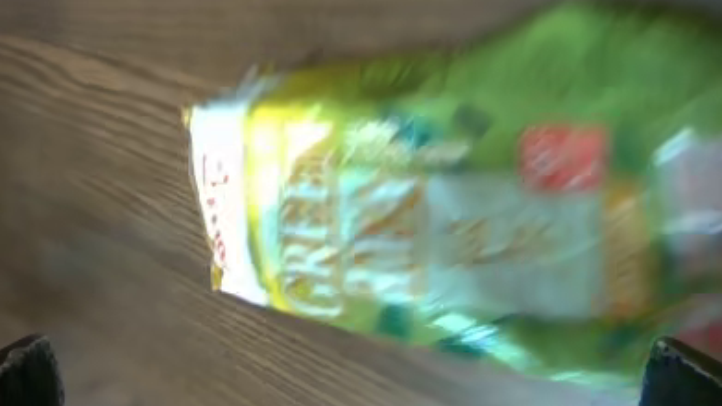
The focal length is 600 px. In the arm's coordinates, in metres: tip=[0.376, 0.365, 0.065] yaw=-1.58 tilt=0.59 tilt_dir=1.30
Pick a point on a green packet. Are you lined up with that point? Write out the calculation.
Green packet: pixel (525, 200)
Spot straight below the gripper: (475, 249)
Gap right in the image ≈ 0.010 m
Gap up in the image ≈ 0.013 m
Image right, in the arm's axes = (cos(yaw), sin(yaw)) = (cos(-1.58), sin(-1.58)) = (-0.009, -1.000)
Image up, in the arm's axes = (-sin(yaw), cos(yaw)) = (1.000, -0.009)
Move = gap right × image right + gap up × image up = 0.010 × (-0.009, -1.000) + 0.013 × (1.000, -0.009) = (0.013, -0.010) m
New position = tip + move = (0.376, 0.365) + (0.013, -0.010) = (0.389, 0.355) m
Length of the move = √(0.013² + (-0.010)²) = 0.016 m
Lined up (within 0.02 m)? 0.016 < 0.02, so yes
